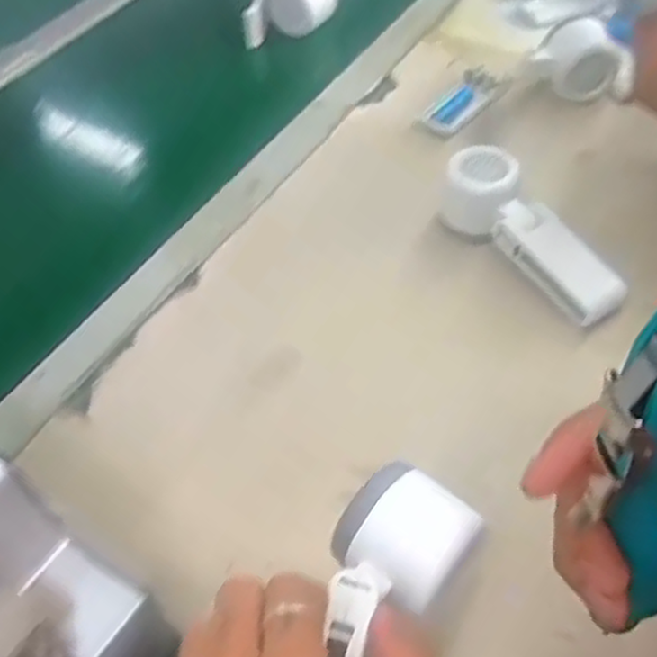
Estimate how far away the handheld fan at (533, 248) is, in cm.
51.8
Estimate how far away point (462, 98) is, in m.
0.644
